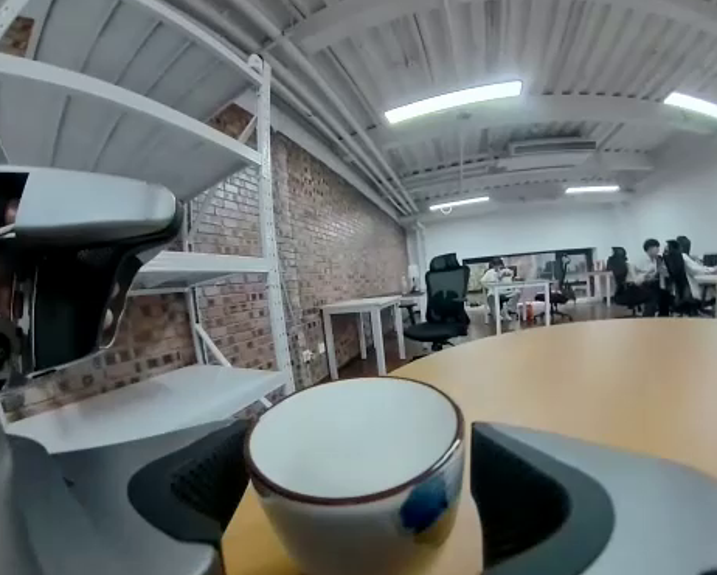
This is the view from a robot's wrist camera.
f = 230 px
Prompt: If I'm looking through this camera, how far away is the point at 304,271 (metres)? Number only.
Response: 1.93

Prompt: Tell me how far into the scene the point at 429,317 sits, measured from the camera. (in metres) Number only.
Response: 2.26

Prompt: Is the point at 540,126 more remote from the camera than the point at 539,117? Answer yes or no.
Response: yes

